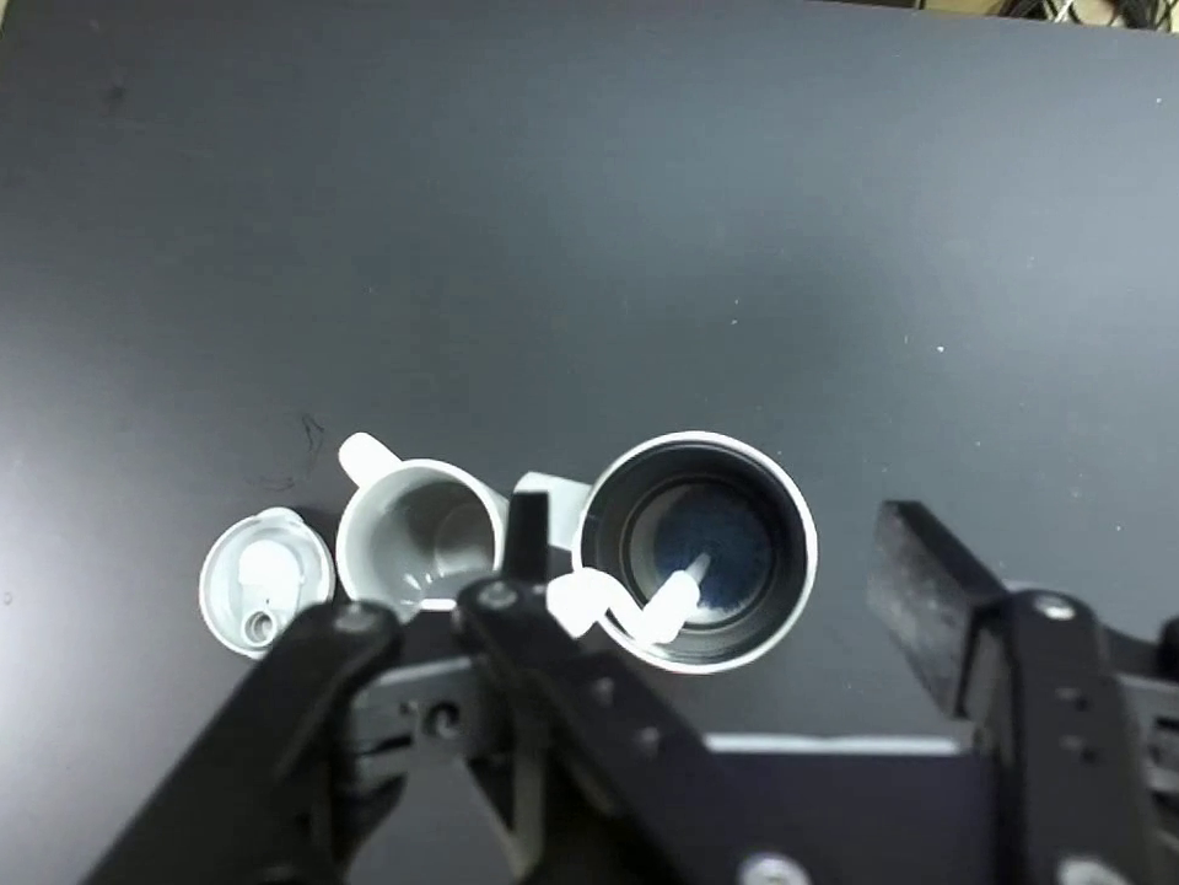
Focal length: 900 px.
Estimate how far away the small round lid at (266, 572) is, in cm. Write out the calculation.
Physical span ≈ 8.9 cm
Edge pixels: (206, 625), (315, 532)
Span in the image = sqrt((315 - 206)^2 + (625 - 532)^2) = 143 px
Depth = focal length * physical span / span in the image = 900 * 8.9 / 143 = 56.0 cm
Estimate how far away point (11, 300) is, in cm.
64.7
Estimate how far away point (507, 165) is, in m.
0.59
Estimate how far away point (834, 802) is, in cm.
8.9
